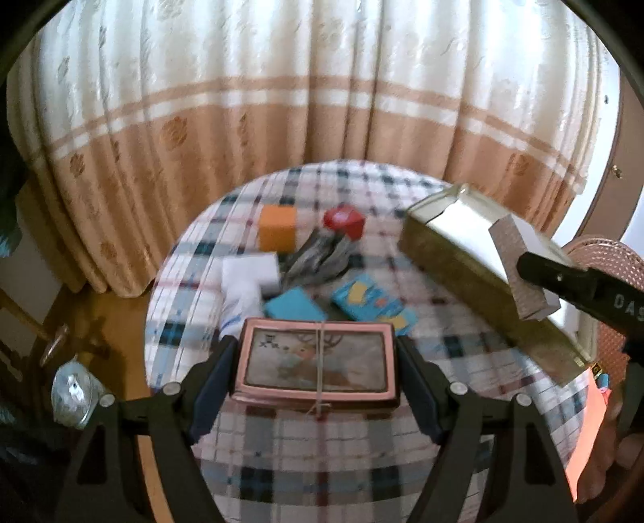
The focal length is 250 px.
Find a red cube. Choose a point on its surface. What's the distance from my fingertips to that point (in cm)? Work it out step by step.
Where the fingertips would meet: at (314, 339), depth ~ 13.1 cm
Red cube: at (344, 221), depth ~ 26.6 cm
Forward = object depth - fingertip depth = 26.6 - 13.1 = 13.5 cm
Right of the fingertips ~ 3.3 cm
Down from the fingertips ~ -9.5 cm
Distance = sqrt(forward**2 + right**2 + down**2) = sqrt(13.5**2 + 3.3**2 + (-9.5)**2) = 16.8 cm
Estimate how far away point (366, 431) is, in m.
0.144
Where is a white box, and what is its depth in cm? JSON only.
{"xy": [510, 247], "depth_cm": 13.7}
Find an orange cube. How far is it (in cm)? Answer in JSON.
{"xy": [277, 229], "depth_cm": 24.4}
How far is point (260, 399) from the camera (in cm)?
8.7
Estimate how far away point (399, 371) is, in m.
0.093
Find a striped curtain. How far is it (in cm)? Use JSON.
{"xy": [302, 100], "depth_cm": 40.2}
